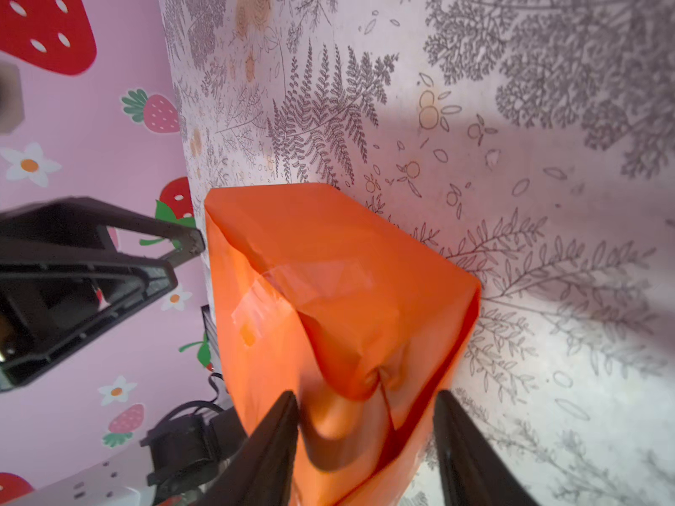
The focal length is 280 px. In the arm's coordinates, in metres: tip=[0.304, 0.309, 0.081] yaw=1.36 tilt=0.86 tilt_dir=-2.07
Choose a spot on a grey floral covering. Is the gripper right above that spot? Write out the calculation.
Grey floral covering: pixel (557, 135)
Where the gripper would land: (367, 409)
Offset right in the picture ≈ 0.025 m
Offset up in the picture ≈ 0.084 m
Picture right, in the arm's axes = (cos(yaw), sin(yaw)) = (cos(1.36), sin(1.36)) = (0.209, 0.978)
Picture up, in the arm's axes = (-sin(yaw), cos(yaw)) = (-0.978, 0.209)
Move = offset right × picture right + offset up × picture up = 0.025 × (0.209, 0.978) + 0.084 × (-0.978, 0.209) = (-0.077, 0.042) m
Target = tip + move = (0.304, 0.309) + (-0.077, 0.042) = (0.227, 0.351) m
Distance to move = √((-0.077)² + 0.042²) = 0.088 m
Lined up (within 0.02 m)? 0.088 ≥ 0.02, so no
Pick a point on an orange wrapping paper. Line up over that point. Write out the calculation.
Orange wrapping paper: pixel (346, 311)
Where the gripper would land: (367, 409)
Offset right in the picture ≈ -0.009 m
Offset up in the picture ≈ 0.031 m
Picture right, in the arm's axes = (cos(yaw), sin(yaw)) = (cos(1.36), sin(1.36)) = (0.209, 0.978)
Picture up, in the arm's axes = (-sin(yaw), cos(yaw)) = (-0.978, 0.209)
Move = offset right × picture right + offset up × picture up = -0.009 × (0.209, 0.978) + 0.031 × (-0.978, 0.209) = (-0.032, -0.002) m
Target = tip + move = (0.304, 0.309) + (-0.032, -0.002) = (0.272, 0.307) m
Distance to move = √((-0.032)² + (-0.002)²) = 0.032 m
Already lined up (within 0.02 m)? 0.032 ≥ 0.02, so no
